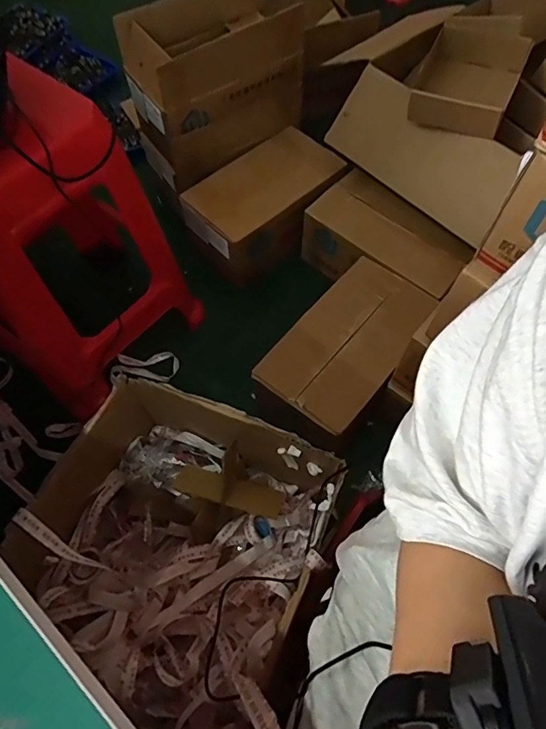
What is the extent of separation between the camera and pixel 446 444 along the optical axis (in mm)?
270

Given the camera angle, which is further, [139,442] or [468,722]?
[139,442]

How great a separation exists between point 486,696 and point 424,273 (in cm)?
95.9

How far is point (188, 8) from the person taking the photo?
1.110m

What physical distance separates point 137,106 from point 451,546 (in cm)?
124.6

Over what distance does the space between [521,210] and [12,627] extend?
0.569 meters

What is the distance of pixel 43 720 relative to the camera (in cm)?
21.2

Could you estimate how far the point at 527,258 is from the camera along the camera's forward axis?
22.1cm

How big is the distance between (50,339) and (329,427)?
527mm

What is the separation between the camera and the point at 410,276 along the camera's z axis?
3.381ft

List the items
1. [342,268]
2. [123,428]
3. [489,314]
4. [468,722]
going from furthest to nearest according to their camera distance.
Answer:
[342,268], [123,428], [489,314], [468,722]

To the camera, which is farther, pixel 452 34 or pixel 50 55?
pixel 50 55

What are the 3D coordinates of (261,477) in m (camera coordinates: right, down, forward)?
(-0.022, 0.211, 0.894)

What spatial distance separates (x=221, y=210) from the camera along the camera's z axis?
3.656 feet

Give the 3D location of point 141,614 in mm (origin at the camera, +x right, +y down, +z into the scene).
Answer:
(-190, 361, 690)

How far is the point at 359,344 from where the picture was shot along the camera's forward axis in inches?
38.04

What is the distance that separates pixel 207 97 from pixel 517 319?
1.094m

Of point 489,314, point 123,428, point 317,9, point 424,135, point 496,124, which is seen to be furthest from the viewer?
point 317,9

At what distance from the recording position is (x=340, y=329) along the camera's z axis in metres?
0.967

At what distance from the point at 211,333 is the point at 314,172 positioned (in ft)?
1.553

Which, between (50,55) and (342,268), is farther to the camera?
(50,55)

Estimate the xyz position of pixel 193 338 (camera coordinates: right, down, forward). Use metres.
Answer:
(-0.193, -0.063, 1.153)

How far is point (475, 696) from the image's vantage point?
15.0 cm
